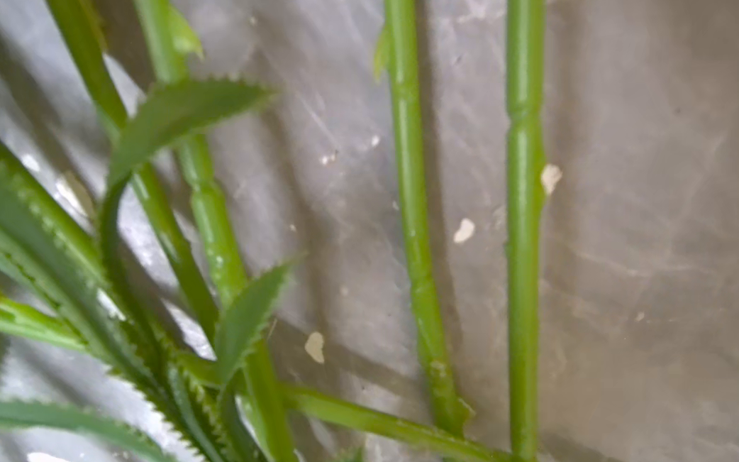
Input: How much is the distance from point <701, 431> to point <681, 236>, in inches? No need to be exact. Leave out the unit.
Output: 2
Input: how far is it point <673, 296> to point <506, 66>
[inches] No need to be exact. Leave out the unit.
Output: 2
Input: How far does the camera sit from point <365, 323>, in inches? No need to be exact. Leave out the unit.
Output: 4
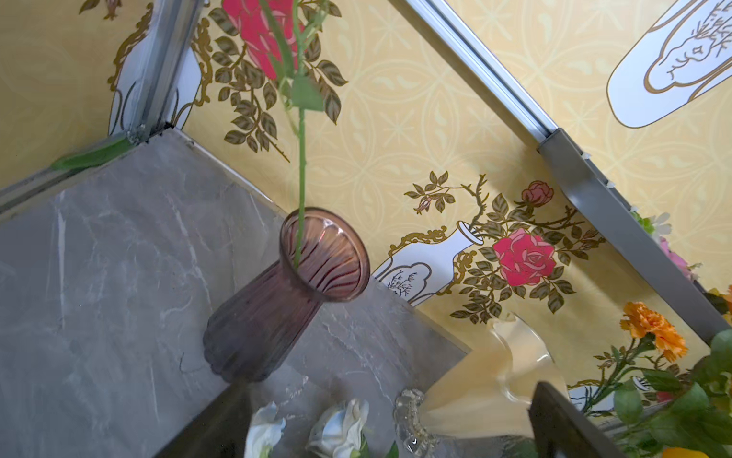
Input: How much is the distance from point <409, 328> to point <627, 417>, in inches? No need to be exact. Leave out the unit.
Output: 14
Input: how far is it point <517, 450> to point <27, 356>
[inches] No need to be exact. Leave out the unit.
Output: 23
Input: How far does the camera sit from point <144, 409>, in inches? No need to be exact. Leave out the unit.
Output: 14
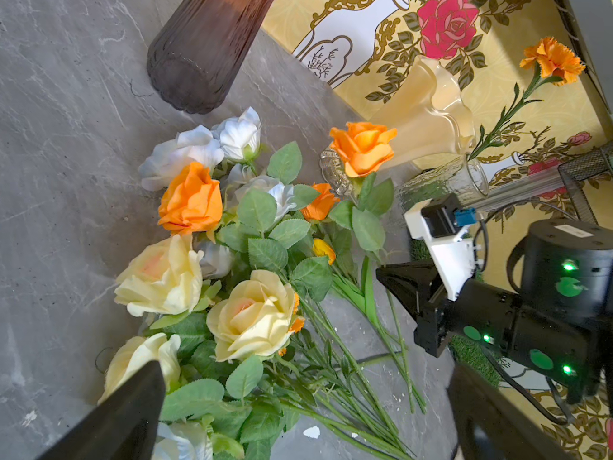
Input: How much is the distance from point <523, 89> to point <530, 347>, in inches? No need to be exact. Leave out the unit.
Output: 24
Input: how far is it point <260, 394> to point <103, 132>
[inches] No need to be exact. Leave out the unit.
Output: 12
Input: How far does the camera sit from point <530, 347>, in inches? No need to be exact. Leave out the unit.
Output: 11
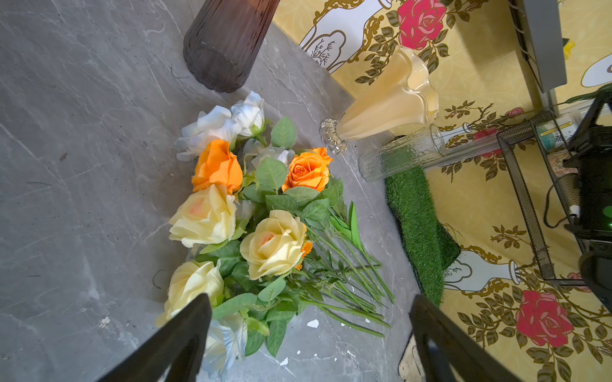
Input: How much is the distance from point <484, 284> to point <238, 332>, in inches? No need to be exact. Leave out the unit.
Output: 32
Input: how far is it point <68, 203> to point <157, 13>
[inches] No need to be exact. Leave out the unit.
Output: 12
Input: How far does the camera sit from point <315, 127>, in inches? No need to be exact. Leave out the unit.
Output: 20
